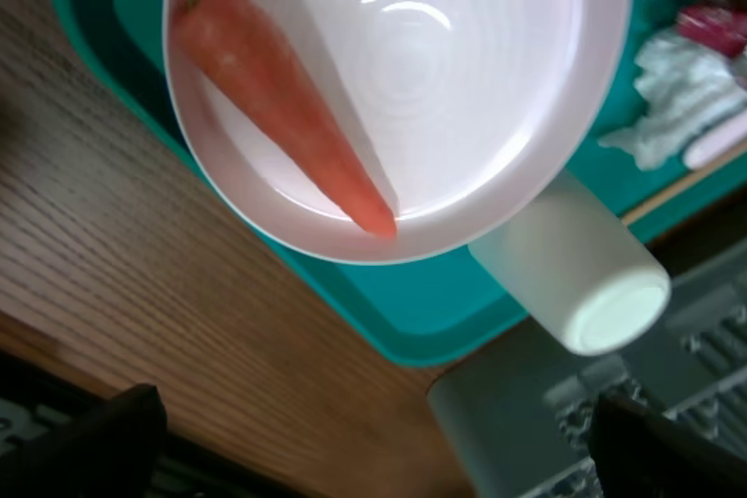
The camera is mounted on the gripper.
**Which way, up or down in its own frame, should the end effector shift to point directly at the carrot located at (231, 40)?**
up

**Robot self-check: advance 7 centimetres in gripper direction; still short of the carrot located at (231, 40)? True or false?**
true

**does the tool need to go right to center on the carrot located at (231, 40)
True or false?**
false

